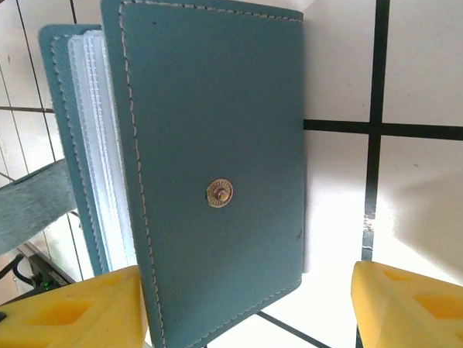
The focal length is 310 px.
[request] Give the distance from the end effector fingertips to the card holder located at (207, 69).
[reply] Around 2.5 in
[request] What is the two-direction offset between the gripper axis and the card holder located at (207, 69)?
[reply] Left by 0.5 in; up by 2.3 in
